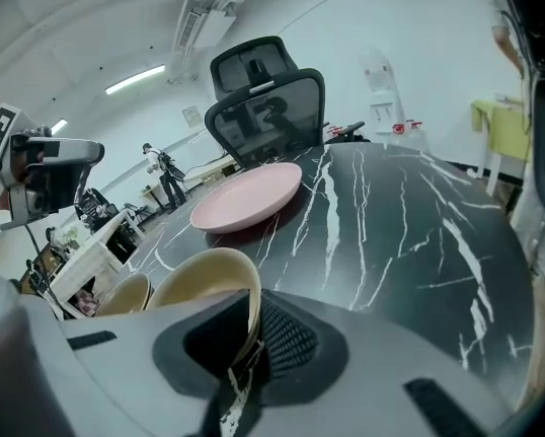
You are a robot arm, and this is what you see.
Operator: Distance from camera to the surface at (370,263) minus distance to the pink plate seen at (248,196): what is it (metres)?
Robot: -0.21 m
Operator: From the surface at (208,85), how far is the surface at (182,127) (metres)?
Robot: 1.39 m
